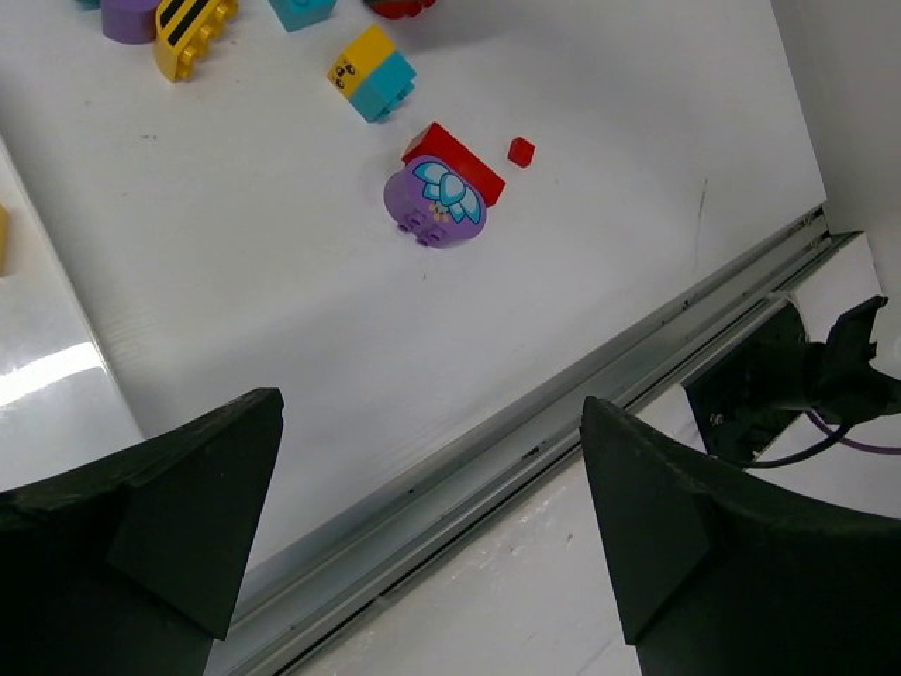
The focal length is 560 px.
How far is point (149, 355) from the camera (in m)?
0.289
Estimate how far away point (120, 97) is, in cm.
28.8
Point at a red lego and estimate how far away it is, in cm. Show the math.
Position in the image: (437, 141)
Edge pixels: (414, 139), (504, 185)
Span in the image = √((504 - 414)² + (185 - 139)²) = 101 px
Real span ≈ 6.7 cm
Distance = focal length · real span / span in the image = 560 · 6.7 / 101 = 37.1 cm
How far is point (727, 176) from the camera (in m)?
0.550
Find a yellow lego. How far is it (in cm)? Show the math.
Position in the image: (368, 52)
Edge pixels: (336, 84), (386, 34)
Span in the image = √((386 - 336)² + (84 - 34)²) = 71 px
Real span ≈ 4.3 cm
Distance = focal length · real span / span in the image = 560 · 4.3 / 71 = 33.9 cm
